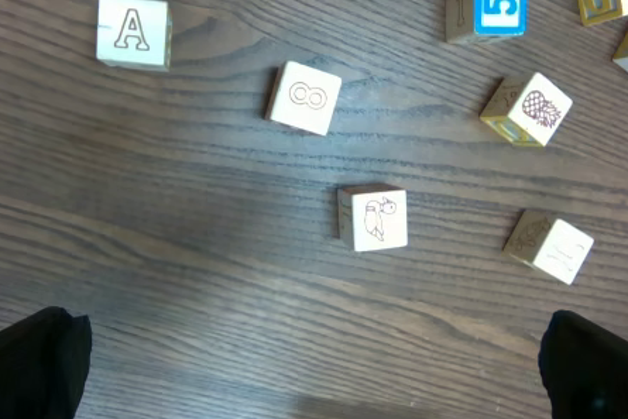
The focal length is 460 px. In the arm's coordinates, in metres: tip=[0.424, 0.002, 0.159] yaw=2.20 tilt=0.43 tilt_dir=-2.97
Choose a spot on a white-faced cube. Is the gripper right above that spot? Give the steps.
White-faced cube: at (133, 19)
Spot straight below the gripper: (240, 212)
Offset right in the picture ≈ -0.051 m
Offset up in the picture ≈ 0.095 m
Picture right, in the arm's axes = (cos(yaw), sin(yaw)) = (cos(2.20), sin(2.20)) = (-0.589, 0.808)
Picture up, in the arm's axes = (-sin(yaw), cos(yaw)) = (-0.808, -0.589)
Move = offset right × picture right + offset up × picture up = -0.051 × (-0.589, 0.808) + 0.095 × (-0.808, -0.589) = (-0.047, -0.097) m
Target = tip + move = (0.424, 0.002) + (-0.047, -0.097) = (0.377, -0.095) m
Length of the move = √((-0.047)² + (-0.097)²) = 0.108 m
Lined up (within 0.02 m)? 0.108 ≥ 0.02, so no
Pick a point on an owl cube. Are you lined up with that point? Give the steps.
Owl cube: at (528, 107)
Spot straight below the gripper: (240, 212)
Offset right in the picture ≈ 0.155 m
Offset up in the picture ≈ 0.059 m
Picture right, in the arm's axes = (cos(yaw), sin(yaw)) = (cos(2.20), sin(2.20)) = (-0.589, 0.808)
Picture up, in the arm's axes = (-sin(yaw), cos(yaw)) = (-0.808, -0.589)
Move = offset right × picture right + offset up × picture up = 0.155 × (-0.589, 0.808) + 0.059 × (-0.808, -0.589) = (-0.139, 0.090) m
Target = tip + move = (0.424, 0.002) + (-0.139, 0.090) = (0.285, 0.092) m
Length of the move = √((-0.139)² + 0.090²) = 0.166 m
Lined up (within 0.02 m)? 0.166 ≥ 0.02, so no
